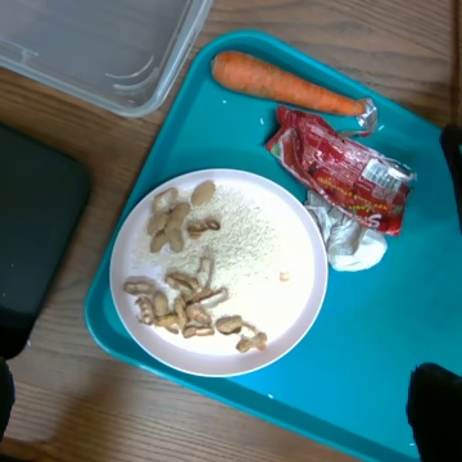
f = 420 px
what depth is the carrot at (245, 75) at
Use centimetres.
31.9 cm.

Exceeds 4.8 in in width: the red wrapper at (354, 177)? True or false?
False.

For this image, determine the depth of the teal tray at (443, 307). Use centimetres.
39.4 cm.

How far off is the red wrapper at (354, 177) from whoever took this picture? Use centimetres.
34.8 cm.

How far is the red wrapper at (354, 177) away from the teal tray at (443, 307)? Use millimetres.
161 mm.

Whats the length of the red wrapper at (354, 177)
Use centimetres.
12.2 cm.

